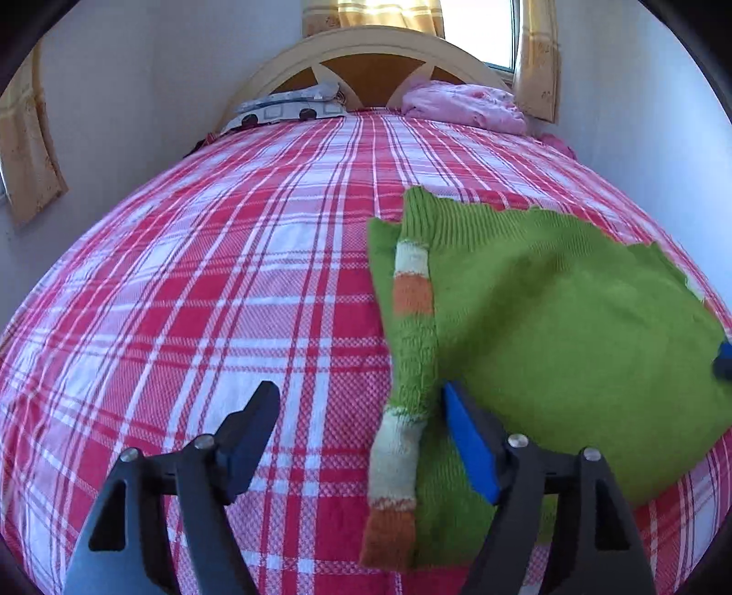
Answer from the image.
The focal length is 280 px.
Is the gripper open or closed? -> Open.
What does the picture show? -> A green knit garment with white and orange stripes lies on a bed with a red and white plaid cover, with black gripper fingers in the foreground.
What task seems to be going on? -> Folding or handling a garment on a bed.
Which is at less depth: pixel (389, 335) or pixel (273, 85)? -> Pixel (389, 335).
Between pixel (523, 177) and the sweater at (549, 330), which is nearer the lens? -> The sweater at (549, 330).
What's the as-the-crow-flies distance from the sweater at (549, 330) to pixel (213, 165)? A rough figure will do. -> Around 71 cm.
